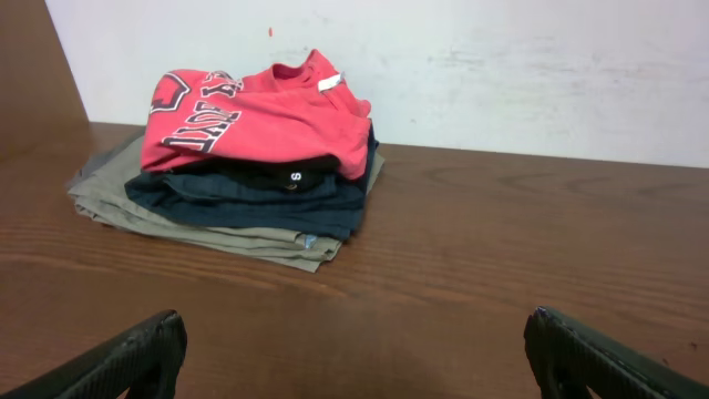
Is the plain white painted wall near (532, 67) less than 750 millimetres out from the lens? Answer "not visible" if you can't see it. Yes
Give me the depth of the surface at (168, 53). 575 millimetres
